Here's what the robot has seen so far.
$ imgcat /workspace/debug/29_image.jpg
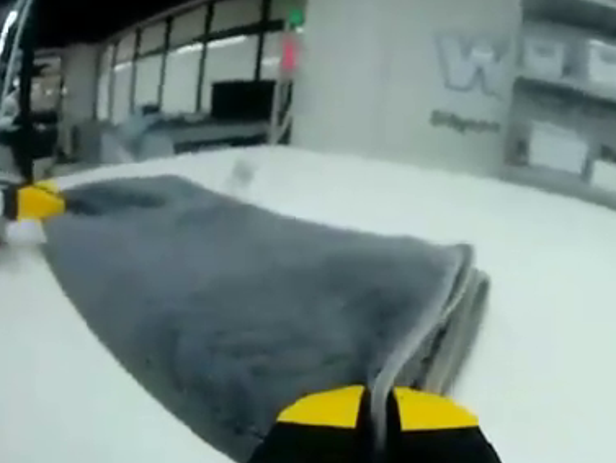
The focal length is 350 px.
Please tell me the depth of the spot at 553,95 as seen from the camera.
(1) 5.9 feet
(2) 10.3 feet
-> 1
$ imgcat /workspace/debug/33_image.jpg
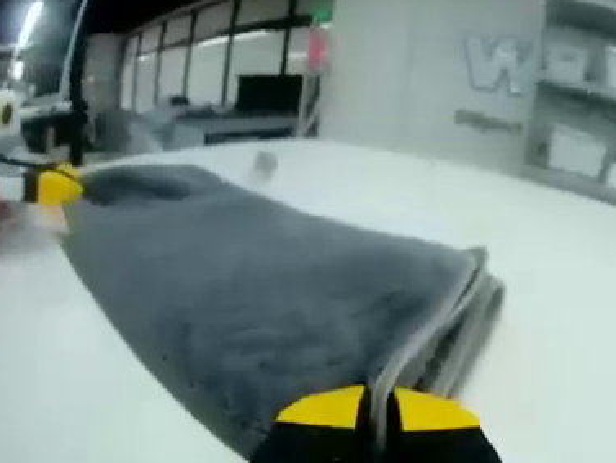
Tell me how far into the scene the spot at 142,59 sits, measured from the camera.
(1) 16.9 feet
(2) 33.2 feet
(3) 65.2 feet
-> 1
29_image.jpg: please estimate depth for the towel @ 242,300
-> 0.6 feet.
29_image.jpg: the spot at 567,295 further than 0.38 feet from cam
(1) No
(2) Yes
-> 2
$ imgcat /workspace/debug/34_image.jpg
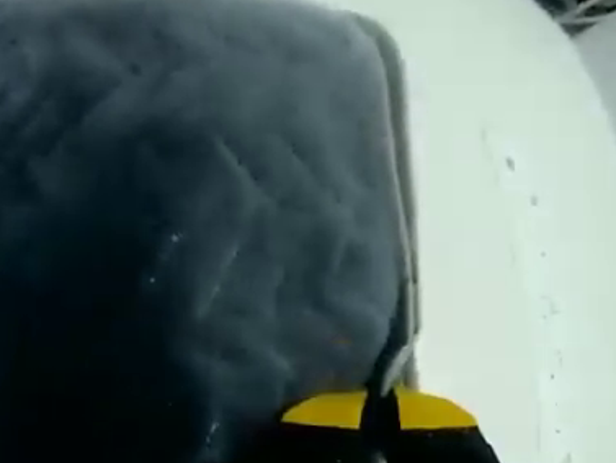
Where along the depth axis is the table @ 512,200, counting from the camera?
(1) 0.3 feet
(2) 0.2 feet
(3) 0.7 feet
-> 3
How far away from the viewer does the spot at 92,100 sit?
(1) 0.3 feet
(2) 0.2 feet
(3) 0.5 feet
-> 1
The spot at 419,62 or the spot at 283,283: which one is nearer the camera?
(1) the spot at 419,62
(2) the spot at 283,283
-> 2
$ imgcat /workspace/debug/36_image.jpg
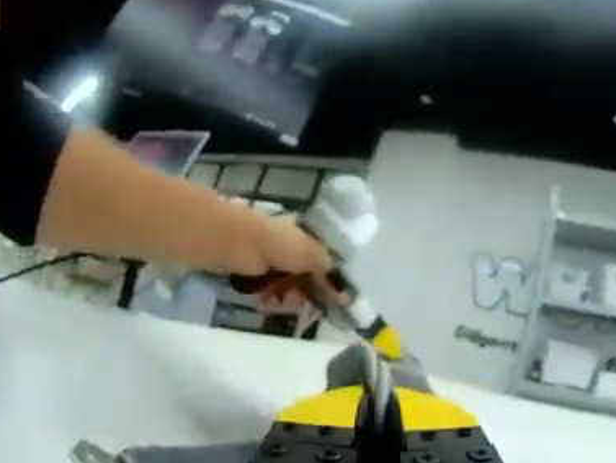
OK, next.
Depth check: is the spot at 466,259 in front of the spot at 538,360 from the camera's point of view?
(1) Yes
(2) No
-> 2
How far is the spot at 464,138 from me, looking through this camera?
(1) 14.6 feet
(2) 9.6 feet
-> 2
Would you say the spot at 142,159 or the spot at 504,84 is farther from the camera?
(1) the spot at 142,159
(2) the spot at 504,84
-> 2
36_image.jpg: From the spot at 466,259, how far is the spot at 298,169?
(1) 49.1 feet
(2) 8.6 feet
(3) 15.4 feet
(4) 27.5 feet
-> 2
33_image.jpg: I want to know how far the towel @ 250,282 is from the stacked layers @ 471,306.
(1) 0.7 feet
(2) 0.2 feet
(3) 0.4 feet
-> 3
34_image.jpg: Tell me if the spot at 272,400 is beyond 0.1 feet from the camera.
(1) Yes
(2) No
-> 1
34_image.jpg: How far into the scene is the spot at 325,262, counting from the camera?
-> 0.4 feet.
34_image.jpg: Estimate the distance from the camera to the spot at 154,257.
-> 0.3 feet.
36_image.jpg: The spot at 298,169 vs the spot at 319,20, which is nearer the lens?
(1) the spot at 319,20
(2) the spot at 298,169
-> 1
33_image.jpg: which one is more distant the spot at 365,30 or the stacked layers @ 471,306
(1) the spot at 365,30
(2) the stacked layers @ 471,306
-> 1
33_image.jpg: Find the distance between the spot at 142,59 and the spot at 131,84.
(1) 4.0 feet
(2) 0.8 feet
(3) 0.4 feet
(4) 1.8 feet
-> 4
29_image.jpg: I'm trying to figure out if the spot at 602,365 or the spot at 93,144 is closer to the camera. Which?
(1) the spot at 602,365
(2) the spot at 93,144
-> 1
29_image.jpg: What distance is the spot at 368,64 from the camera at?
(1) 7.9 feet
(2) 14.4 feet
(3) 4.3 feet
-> 1
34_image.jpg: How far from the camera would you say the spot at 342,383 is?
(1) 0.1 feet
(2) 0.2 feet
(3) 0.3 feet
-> 3
